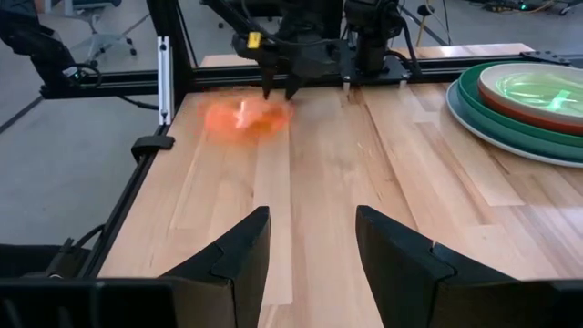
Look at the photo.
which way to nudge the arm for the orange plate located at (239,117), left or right left
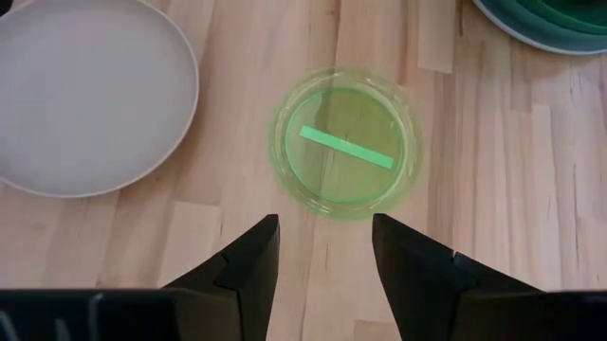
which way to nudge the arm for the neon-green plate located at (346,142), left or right right
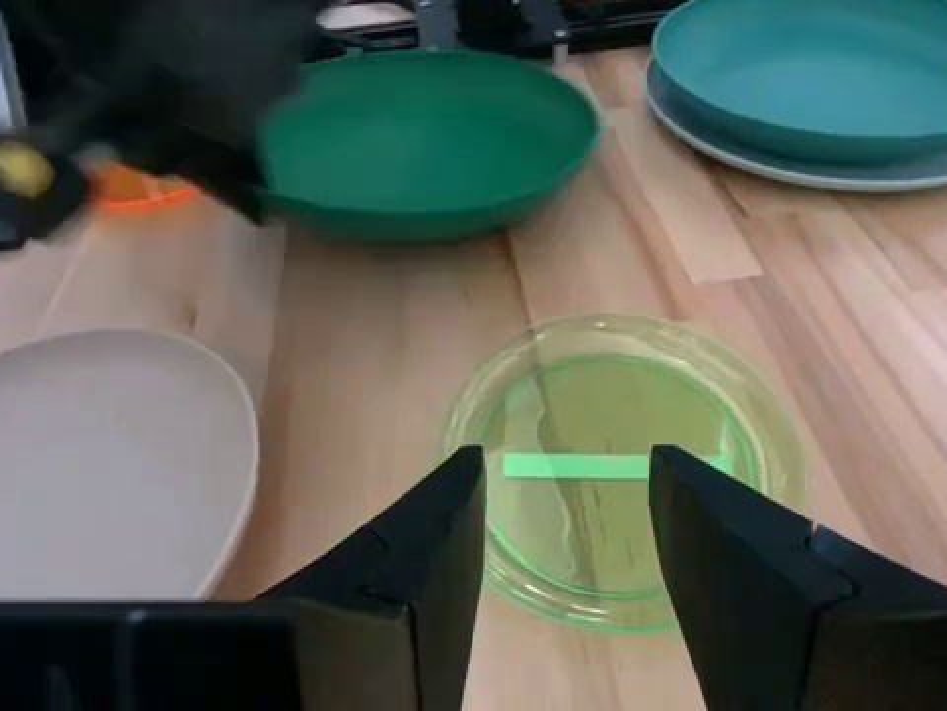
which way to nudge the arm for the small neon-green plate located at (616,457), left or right right
